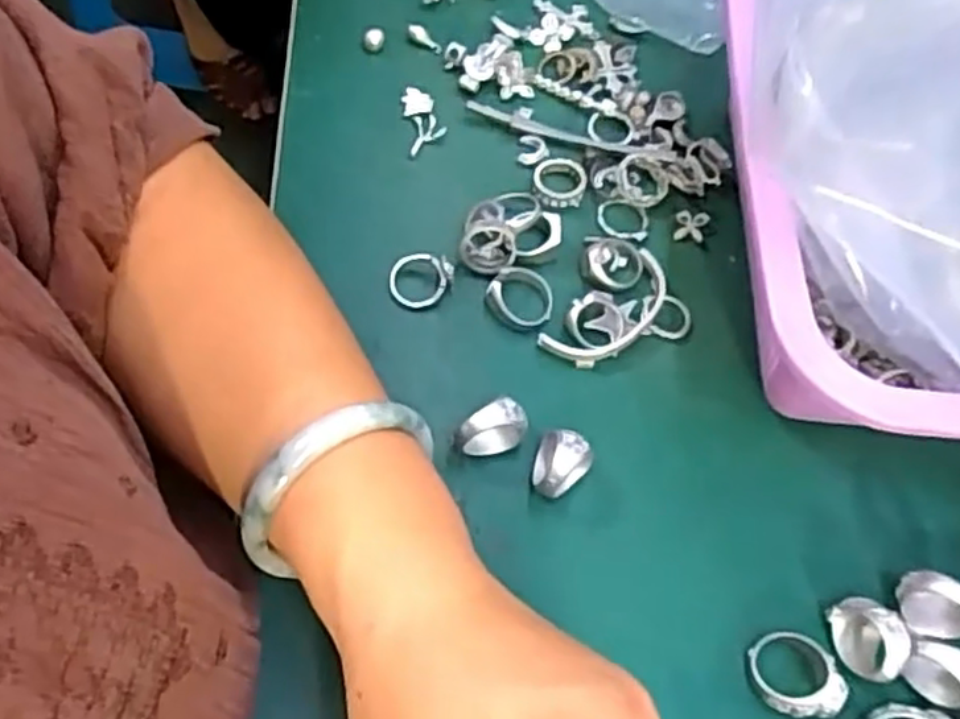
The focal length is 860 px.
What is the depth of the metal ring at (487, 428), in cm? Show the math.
Edges: (456, 430), (528, 429)
Real span ≈ 2.7 cm
Span in pixels = √((528 − 456)² + (430 − 429)²) = 72 px
Distance = focal length × real span ÷ span in pixels = 860 × 2.7 ÷ 72 = 32.2 cm
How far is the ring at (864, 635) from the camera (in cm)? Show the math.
Edges: (868, 598), (868, 682)
Real span ≈ 2.9 cm
Span in pixels = 682 − 598 = 84 px
Distance = focal length × real span ÷ span in pixels = 860 × 2.9 ÷ 84 = 29.7 cm
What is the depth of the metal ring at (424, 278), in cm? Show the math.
Edges: (387, 279), (453, 279)
Real span ≈ 2.7 cm
Span in pixels = 453 − 387 = 66 px
Distance = focal length × real span ÷ span in pixels = 860 × 2.7 ÷ 66 = 35.2 cm
